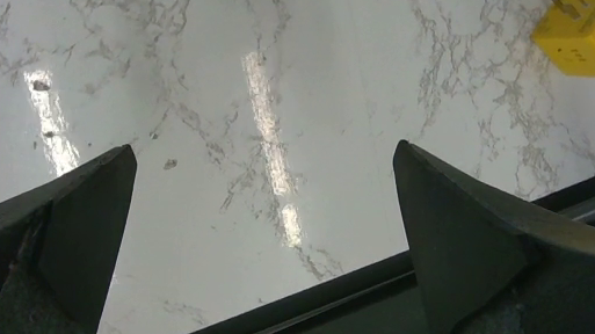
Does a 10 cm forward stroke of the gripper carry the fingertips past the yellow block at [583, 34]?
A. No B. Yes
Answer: A
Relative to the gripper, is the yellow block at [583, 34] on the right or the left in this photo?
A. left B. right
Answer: B
